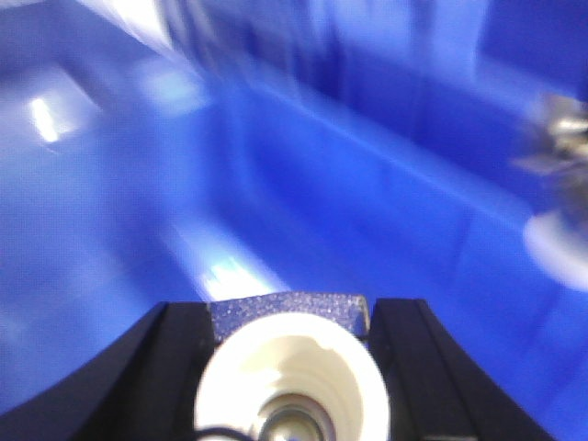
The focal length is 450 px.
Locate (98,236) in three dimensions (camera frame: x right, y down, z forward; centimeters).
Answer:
(-17.3, 3.4, 42.5)

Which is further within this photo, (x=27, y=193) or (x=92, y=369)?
(x=27, y=193)

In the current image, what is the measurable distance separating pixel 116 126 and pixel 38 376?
8.84 inches

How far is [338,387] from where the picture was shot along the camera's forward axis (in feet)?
0.307

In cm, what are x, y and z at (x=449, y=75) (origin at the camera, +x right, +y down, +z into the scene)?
(16.0, -12.0, 44.0)

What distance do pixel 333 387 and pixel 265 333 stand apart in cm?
1.8

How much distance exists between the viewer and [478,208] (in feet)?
0.998

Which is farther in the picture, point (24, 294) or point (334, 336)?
point (24, 294)

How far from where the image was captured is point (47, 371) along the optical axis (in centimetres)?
38.9

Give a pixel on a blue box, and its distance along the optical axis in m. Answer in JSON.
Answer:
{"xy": [303, 184], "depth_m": 0.445}

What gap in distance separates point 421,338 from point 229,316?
45mm

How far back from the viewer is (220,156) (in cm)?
47.6

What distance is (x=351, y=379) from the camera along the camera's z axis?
89mm

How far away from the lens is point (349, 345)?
0.310 ft

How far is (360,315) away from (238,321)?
30 mm

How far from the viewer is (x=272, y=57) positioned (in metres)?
0.613

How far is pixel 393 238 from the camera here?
1.237 ft

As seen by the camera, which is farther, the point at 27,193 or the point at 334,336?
the point at 27,193
